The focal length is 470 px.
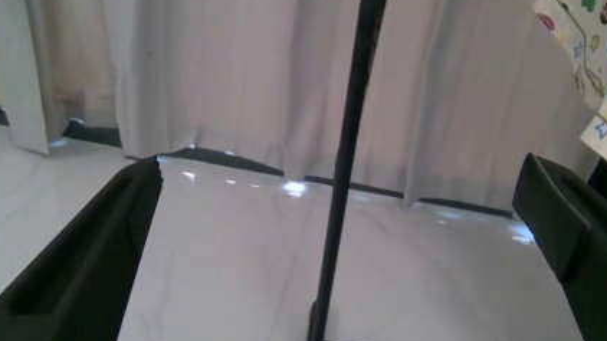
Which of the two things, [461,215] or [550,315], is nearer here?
[550,315]

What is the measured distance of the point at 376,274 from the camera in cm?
126.8

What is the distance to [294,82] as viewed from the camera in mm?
1488

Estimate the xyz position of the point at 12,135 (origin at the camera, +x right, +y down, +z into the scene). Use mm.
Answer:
(-987, -117, 1573)

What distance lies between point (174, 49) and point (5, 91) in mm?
565

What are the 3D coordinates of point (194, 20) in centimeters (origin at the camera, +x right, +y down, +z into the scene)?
(-33.7, -46.6, 146.7)

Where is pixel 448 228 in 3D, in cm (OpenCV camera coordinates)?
(47.0, 18.8, 150.9)

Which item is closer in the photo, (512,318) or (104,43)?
(512,318)

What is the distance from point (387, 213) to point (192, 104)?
76.5 cm

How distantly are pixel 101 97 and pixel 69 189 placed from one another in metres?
0.383

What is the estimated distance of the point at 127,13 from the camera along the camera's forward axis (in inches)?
54.89

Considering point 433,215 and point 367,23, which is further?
point 433,215

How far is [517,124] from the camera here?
148.7cm

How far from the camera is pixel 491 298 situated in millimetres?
1233

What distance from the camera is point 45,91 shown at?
5.036 ft

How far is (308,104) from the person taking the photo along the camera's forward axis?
1.543 m

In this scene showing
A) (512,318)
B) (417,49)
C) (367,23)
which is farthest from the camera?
(417,49)

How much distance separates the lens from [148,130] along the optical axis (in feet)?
5.274

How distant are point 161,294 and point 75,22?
966 mm

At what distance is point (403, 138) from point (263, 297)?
734 mm

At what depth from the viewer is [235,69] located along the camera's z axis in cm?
153.8

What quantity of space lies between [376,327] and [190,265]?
49.7cm

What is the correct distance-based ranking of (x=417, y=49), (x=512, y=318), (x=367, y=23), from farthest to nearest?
(x=417, y=49) → (x=512, y=318) → (x=367, y=23)
